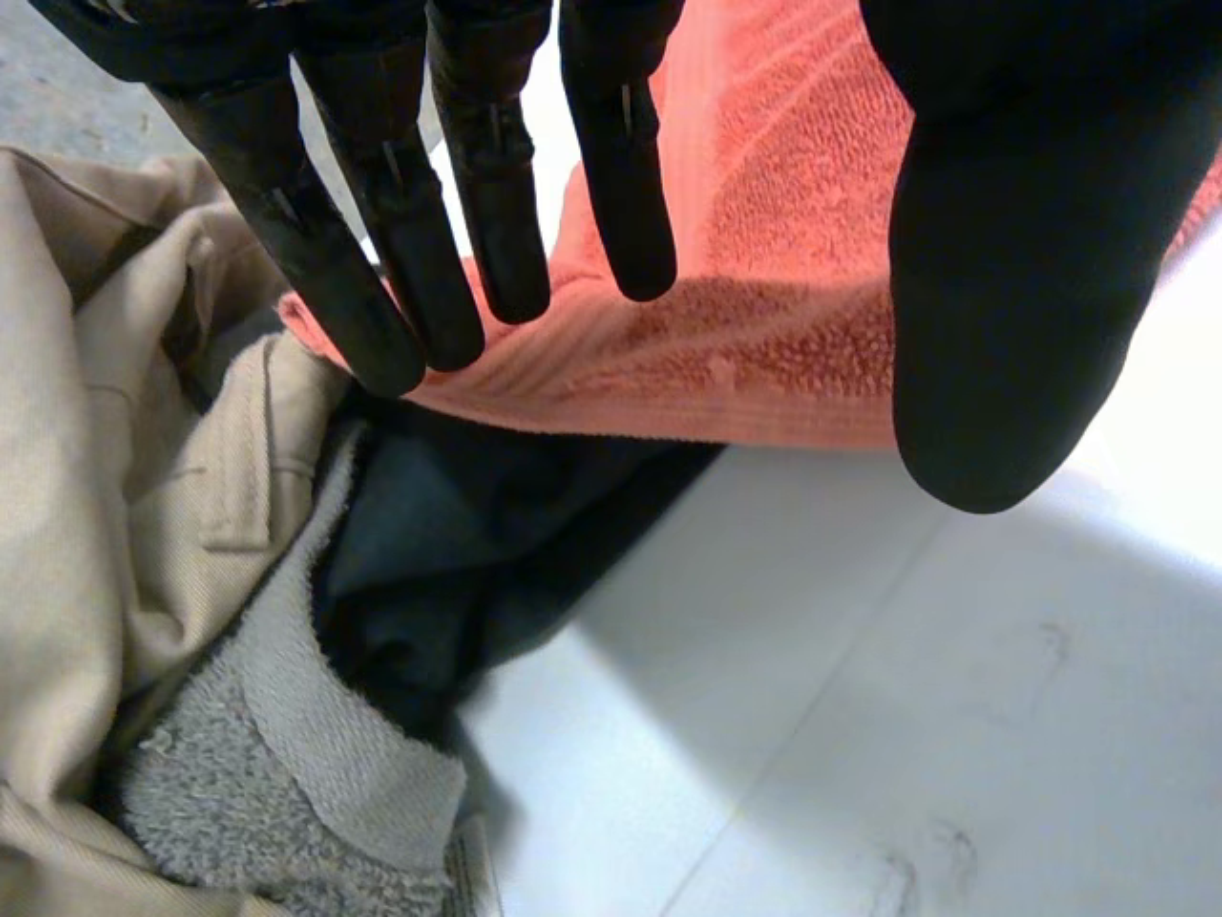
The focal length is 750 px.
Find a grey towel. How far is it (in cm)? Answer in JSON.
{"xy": [273, 788], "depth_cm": 13.3}
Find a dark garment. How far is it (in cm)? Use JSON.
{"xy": [482, 530], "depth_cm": 17.1}
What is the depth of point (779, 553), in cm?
15.8
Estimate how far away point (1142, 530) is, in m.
0.114
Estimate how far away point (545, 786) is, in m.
0.164
